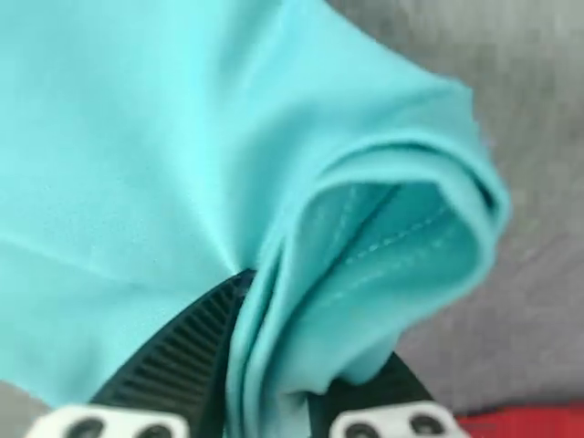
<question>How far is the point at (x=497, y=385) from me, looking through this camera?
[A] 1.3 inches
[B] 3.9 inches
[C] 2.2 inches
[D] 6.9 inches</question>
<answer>[D] 6.9 inches</answer>
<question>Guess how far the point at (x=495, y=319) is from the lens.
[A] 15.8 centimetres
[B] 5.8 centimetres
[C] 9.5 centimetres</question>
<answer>[A] 15.8 centimetres</answer>
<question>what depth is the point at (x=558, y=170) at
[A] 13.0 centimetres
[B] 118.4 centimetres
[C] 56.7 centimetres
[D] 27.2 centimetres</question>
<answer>[A] 13.0 centimetres</answer>
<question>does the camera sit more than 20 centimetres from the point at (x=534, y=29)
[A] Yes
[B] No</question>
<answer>[B] No</answer>
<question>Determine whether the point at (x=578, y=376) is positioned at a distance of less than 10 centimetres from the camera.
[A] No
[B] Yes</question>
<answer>[A] No</answer>
